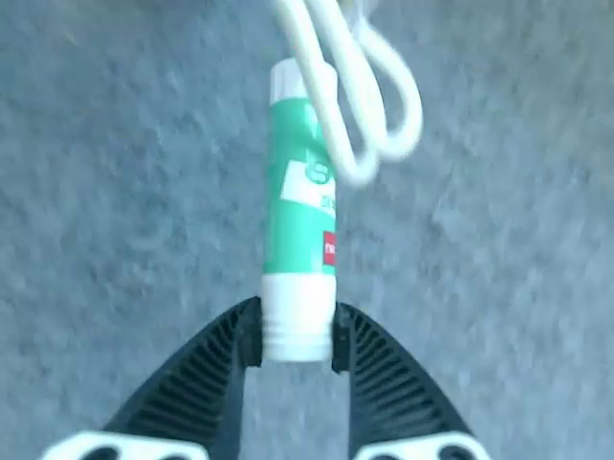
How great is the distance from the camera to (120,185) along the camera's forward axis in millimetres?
201

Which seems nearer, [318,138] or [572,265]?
[318,138]

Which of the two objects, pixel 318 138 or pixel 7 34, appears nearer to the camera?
pixel 318 138

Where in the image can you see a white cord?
[328, 110]

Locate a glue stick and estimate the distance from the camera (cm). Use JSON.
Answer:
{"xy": [300, 220], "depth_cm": 11.9}

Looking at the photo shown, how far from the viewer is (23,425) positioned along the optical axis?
189 millimetres

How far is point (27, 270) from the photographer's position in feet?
0.64

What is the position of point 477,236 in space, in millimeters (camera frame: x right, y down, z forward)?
(75, 3, 204)

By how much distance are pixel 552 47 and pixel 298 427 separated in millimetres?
221

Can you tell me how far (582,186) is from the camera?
20.8 centimetres

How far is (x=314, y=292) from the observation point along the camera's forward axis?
4.57 inches

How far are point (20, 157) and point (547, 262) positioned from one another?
0.822 ft

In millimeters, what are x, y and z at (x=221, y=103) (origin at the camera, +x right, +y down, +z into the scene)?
(-46, -61, 208)

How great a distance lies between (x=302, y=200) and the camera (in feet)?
0.40

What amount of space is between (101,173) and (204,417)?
0.510ft

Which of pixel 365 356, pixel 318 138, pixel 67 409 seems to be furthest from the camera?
pixel 67 409

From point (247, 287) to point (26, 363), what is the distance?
10.3 centimetres

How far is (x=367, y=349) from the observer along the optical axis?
0.337 ft

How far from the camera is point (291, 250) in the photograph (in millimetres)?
118
